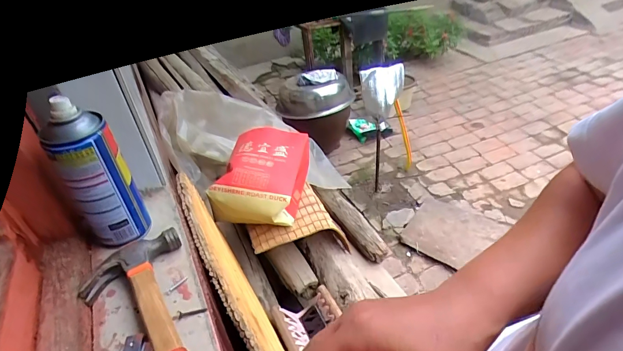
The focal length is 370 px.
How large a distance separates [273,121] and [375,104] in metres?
0.70

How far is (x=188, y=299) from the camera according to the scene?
0.40 metres

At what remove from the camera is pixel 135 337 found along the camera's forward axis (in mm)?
369

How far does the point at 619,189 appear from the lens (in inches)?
9.08

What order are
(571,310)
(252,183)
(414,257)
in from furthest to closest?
1. (414,257)
2. (252,183)
3. (571,310)

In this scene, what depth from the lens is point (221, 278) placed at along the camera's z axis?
2.148 ft

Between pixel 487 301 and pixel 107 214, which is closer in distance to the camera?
pixel 487 301

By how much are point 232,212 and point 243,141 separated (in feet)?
1.00

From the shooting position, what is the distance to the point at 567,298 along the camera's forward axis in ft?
0.69

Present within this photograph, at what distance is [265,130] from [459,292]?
1053 mm

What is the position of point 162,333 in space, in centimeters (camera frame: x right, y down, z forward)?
(-13.8, 14.6, 34.2)

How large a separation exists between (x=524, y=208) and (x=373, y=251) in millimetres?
1205

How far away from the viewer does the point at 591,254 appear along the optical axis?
215mm

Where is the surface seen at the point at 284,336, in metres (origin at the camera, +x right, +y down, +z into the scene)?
(-0.080, 0.471, 1.076)

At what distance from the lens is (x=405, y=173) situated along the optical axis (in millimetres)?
2851

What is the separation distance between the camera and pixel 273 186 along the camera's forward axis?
1210 mm

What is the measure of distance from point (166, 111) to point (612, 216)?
1.58m

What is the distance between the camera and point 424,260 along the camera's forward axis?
6.977 ft

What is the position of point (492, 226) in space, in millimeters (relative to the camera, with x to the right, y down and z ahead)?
(1095, 306, 2229)

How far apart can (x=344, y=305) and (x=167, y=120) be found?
1055 mm

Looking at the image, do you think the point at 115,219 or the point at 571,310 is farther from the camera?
the point at 115,219

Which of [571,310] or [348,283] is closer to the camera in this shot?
[571,310]

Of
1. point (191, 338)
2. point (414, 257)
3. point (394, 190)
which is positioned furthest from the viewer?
point (394, 190)
